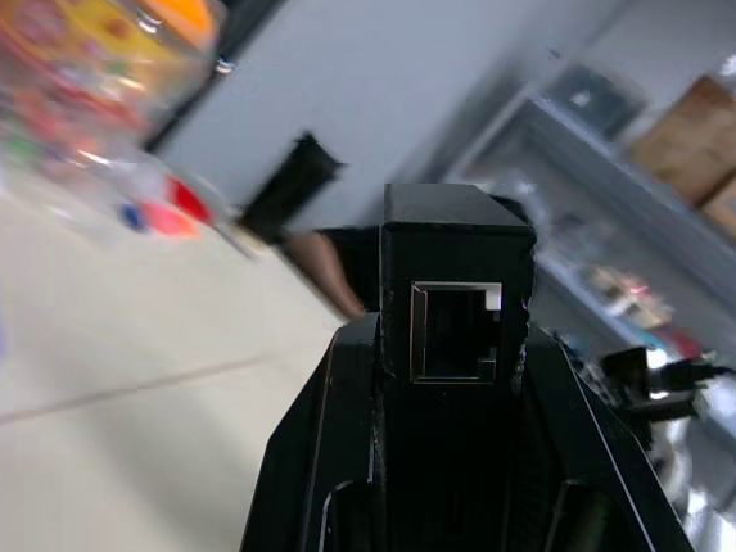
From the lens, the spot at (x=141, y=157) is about 21 inches away.
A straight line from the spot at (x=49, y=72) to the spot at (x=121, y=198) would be 6 inches long.
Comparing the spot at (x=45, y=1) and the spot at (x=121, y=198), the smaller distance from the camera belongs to the spot at (x=45, y=1).
